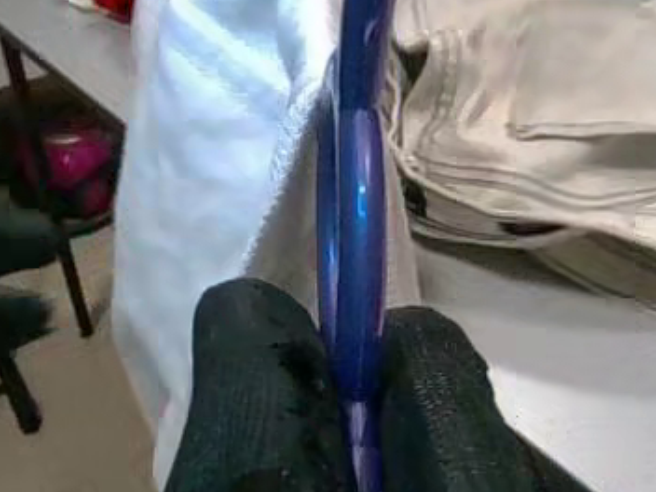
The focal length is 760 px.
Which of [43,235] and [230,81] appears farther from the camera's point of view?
[43,235]

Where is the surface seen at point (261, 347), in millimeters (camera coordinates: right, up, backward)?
(-7, -10, -76)

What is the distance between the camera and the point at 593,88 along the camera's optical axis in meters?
0.451

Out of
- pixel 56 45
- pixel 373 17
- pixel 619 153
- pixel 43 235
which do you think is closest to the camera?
pixel 373 17

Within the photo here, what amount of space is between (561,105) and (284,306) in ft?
1.292

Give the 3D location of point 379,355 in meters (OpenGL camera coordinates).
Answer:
(0.006, -0.013, -0.087)

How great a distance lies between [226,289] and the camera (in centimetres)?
8.9

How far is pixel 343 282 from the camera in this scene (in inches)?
3.47

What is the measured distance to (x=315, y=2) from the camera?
15.3 cm

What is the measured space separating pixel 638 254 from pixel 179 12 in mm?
296

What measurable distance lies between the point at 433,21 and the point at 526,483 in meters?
0.461

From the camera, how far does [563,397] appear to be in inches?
14.14

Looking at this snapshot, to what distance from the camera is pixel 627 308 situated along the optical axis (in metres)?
0.403

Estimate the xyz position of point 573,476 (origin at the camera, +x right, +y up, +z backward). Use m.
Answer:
(0.105, -0.099, -0.326)

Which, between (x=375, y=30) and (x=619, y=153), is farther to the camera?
(x=619, y=153)

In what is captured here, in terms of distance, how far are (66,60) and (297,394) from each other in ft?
2.552

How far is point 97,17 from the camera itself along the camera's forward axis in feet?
2.868

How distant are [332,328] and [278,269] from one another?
43 mm

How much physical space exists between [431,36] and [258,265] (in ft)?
1.220

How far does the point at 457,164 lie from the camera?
423 millimetres

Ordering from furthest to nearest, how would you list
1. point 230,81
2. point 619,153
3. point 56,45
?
point 56,45
point 619,153
point 230,81

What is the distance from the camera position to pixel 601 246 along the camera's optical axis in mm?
407

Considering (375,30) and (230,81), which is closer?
(375,30)
